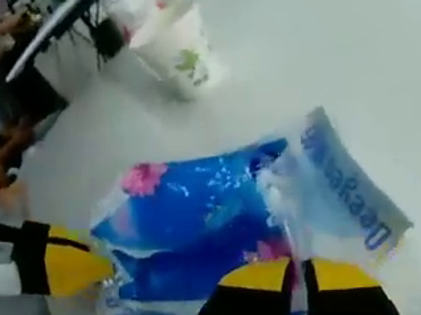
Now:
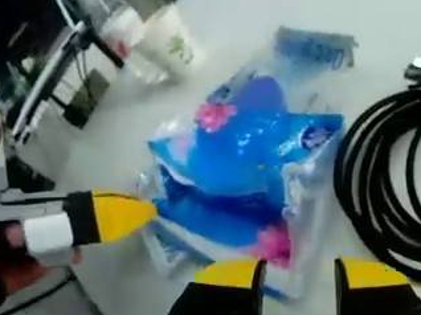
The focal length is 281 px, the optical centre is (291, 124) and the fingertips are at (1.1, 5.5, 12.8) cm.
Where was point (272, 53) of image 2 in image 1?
[298, 146]
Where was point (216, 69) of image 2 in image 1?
[222, 117]
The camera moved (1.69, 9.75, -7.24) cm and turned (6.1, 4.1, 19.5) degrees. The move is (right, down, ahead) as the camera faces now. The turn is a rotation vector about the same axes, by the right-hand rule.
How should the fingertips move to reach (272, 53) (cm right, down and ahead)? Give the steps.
Match in image 1: (298, 146)
Lens distortion: small
Without the rotation = (298, 146) rotated by (-6.1, -4.1, -19.5) degrees = (290, 176)
Shift in y = 176 - 53 = 123 px
Pixels from centre = 176 - 124 = 52 px
Depth = (focal length * move down - pixels from centre * move ahead) / shift = (281 * 9.75 - 52 * (-7.24)) / 123 = (2739.75 - (-376.48)) / 123 = 3116.23 / 123 = 25.3 cm
Right of the camera ~ -1.8 cm
Down from the camera ~ -6.6 cm
Offset = (right, down, depth) - fingertips = (-1.8, -6.6, 25.3) - (1.1, 5.5, 12.8) = (-2.9, -12.1, 12.5) cm
Between the fingers? no
